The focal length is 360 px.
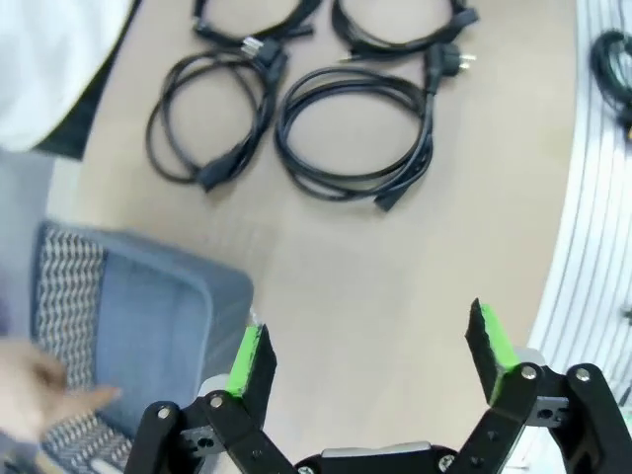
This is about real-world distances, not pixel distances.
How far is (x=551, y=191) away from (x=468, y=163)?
0.335 feet

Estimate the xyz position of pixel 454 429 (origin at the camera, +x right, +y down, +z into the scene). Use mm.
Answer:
(156, 211, 348)

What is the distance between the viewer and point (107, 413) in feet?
1.361

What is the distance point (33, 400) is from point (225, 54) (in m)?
0.405

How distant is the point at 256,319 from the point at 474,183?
10.72 inches

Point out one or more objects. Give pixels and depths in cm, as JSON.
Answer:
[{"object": "basket", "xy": [139, 327], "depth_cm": 40.0}]

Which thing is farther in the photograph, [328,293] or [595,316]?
[595,316]

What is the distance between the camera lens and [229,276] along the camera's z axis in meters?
0.336

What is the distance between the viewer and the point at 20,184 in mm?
1534

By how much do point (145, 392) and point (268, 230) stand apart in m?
0.271

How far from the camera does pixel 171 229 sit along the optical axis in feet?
1.289

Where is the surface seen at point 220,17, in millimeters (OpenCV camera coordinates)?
(-122, -286, 382)

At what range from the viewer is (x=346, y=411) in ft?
1.201

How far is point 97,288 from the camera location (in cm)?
39.6

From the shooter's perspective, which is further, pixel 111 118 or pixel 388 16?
pixel 111 118

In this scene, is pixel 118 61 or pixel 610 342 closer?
pixel 118 61

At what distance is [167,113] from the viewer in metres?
0.386

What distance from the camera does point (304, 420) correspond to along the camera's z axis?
0.373 meters
